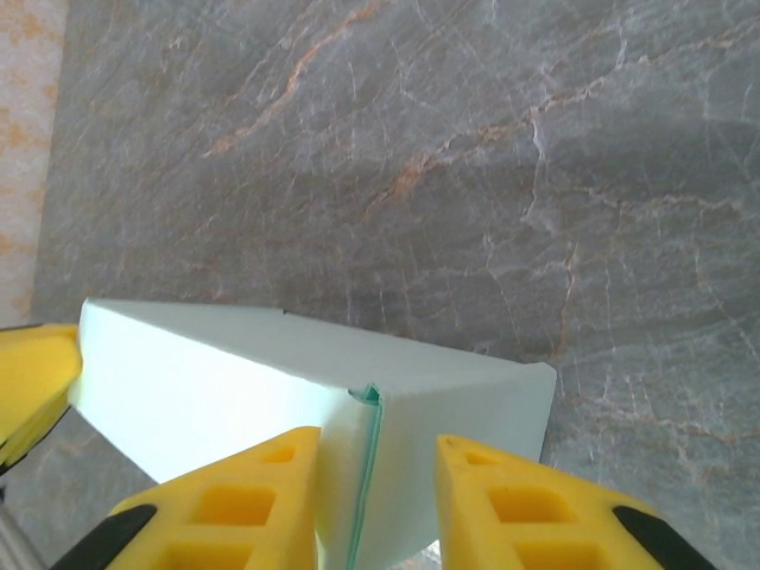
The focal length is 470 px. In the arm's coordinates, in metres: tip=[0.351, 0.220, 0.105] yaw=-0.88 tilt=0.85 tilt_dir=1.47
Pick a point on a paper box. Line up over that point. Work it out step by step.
Paper box: at (185, 385)
Going straight down, the gripper lands at: (386, 455)
Gap right in the image ≈ -0.064 m
Gap up in the image ≈ 0.010 m
Image right, in the arm's axes = (cos(yaw), sin(yaw)) = (cos(-0.88), sin(-0.88)) = (0.637, -0.771)
Image up, in the arm's axes = (-sin(yaw), cos(yaw)) = (0.771, 0.637)
Move = gap right × image right + gap up × image up = -0.064 × (0.637, -0.771) + 0.010 × (0.771, 0.637) = (-0.033, 0.056) m
New position = tip + move = (0.351, 0.220) + (-0.033, 0.056) = (0.318, 0.276) m
Length of the move = √((-0.033)² + 0.056²) = 0.065 m
Lined up to begin with (within 0.02 m)? 0.065 ≥ 0.02, so no
